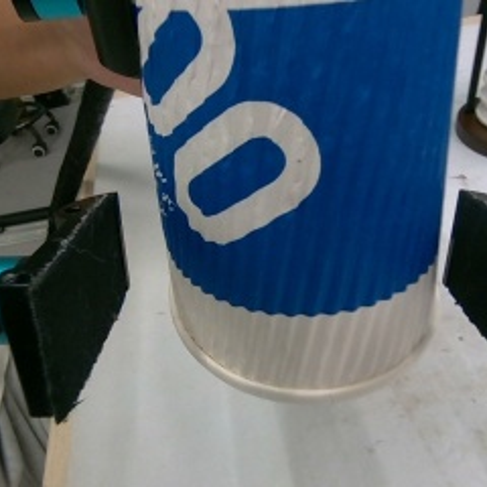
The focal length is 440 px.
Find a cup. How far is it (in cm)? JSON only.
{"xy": [299, 153], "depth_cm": 8.1}
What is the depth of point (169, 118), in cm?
8.7
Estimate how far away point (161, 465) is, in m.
0.18
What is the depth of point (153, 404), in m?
0.20
